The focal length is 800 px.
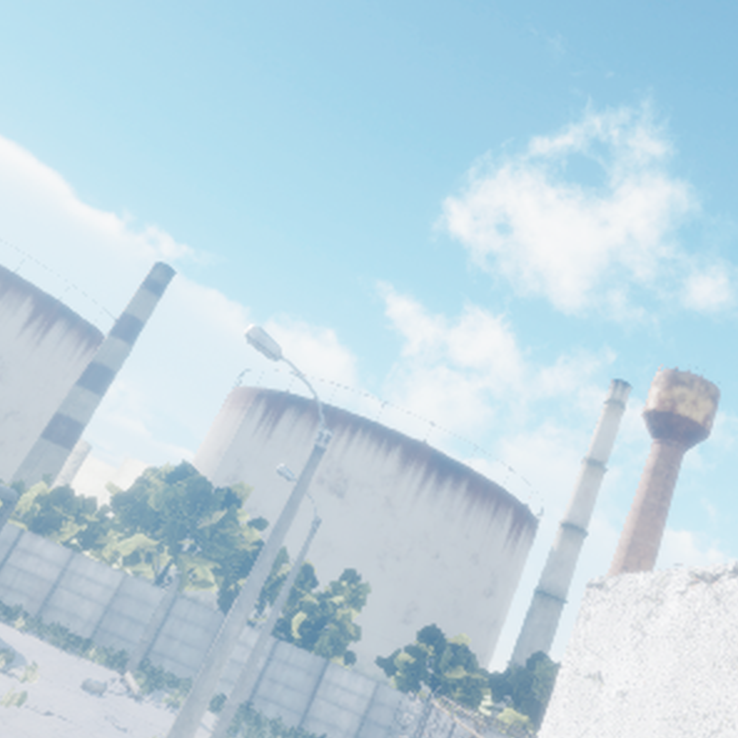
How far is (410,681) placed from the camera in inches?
1839

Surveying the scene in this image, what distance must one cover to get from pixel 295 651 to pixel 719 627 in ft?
125

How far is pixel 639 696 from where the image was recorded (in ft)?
32.9

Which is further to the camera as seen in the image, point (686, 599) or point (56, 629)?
point (56, 629)

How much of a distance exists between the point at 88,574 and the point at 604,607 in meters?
37.5

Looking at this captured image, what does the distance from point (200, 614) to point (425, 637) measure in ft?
42.3

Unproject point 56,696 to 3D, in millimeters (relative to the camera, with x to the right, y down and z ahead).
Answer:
(-10295, 11057, 29493)

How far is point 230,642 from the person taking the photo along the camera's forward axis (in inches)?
605

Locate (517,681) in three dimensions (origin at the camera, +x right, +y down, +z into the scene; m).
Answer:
(9.27, 18.69, 48.18)

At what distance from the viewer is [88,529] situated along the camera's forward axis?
4862cm

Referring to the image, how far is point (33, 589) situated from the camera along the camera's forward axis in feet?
146

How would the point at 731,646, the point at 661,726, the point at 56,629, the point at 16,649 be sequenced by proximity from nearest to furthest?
the point at 731,646 → the point at 661,726 → the point at 16,649 → the point at 56,629

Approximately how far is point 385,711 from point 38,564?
1966cm

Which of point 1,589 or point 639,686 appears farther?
point 1,589

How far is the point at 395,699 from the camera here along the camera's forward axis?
43764 millimetres

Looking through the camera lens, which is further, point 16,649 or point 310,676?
point 310,676

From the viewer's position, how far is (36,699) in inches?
1103

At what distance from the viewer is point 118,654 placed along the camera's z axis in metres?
42.3

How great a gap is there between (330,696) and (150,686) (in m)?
10.1

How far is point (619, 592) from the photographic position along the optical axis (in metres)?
12.2

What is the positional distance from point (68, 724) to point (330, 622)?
24.1 m

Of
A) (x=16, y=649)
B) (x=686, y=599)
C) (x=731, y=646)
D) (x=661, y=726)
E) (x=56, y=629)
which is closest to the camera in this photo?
(x=731, y=646)

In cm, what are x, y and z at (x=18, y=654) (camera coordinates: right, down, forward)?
(-1332, 1108, 3409)
